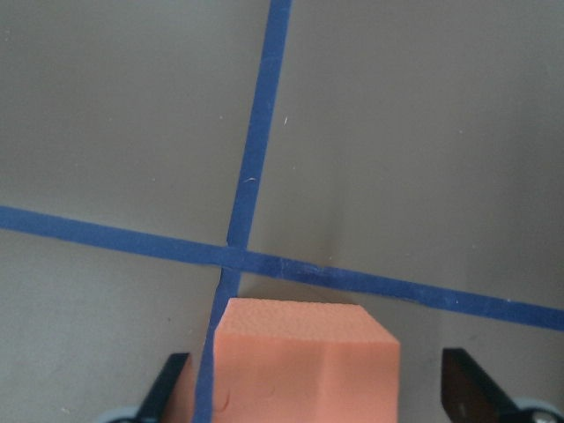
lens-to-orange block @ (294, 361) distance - 12 centimeters
